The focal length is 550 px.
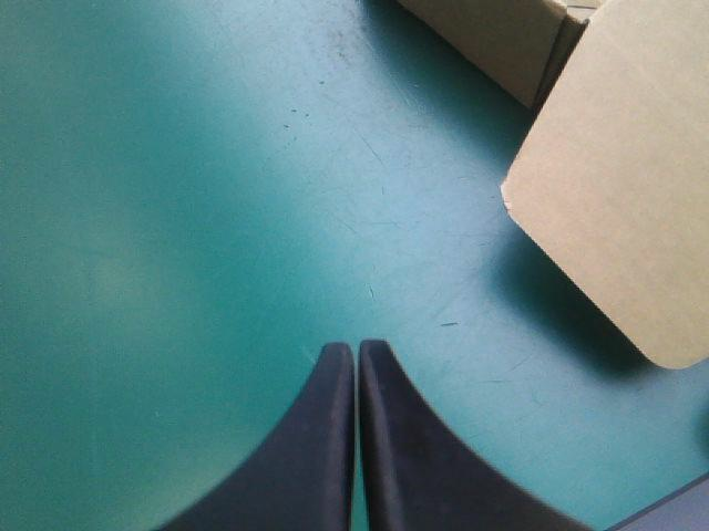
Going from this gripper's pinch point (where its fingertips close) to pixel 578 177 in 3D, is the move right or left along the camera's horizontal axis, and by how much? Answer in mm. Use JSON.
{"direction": "right", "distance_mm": 98}

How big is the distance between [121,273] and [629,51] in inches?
12.96

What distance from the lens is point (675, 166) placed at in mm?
213

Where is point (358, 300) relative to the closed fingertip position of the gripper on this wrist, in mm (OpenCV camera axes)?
(4, 8, 226)

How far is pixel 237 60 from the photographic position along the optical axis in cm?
42.9

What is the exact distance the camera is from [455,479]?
0.223ft

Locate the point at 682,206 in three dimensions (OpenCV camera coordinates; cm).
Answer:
(13.0, -1.3, 21.6)

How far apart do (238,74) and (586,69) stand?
0.906ft

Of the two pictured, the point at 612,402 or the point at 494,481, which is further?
the point at 612,402

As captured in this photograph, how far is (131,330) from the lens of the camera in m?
0.36

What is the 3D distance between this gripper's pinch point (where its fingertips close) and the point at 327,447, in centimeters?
4.4

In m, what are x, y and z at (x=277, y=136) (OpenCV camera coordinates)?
(-0.053, -0.074, 0.399)

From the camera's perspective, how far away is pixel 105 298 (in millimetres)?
377

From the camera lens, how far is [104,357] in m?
0.36

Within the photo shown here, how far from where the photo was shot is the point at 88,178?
41.4 cm

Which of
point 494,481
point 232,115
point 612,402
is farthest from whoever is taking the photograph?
point 232,115

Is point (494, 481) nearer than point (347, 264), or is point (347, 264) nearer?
point (494, 481)

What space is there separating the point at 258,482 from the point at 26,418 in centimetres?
36.0

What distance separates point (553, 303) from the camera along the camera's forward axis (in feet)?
1.07

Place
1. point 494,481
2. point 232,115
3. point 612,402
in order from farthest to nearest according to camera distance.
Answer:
point 232,115 > point 612,402 > point 494,481

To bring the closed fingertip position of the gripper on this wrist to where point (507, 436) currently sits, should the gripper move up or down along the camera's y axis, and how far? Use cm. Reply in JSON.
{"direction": "down", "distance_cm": 7.8}

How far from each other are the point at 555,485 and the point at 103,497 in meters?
0.26

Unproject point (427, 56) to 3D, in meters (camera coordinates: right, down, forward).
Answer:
(0.056, -0.132, 0.401)

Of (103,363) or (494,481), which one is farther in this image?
(103,363)

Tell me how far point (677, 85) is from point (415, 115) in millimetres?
197

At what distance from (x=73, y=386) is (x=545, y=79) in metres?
0.35

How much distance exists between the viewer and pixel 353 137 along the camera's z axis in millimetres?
387
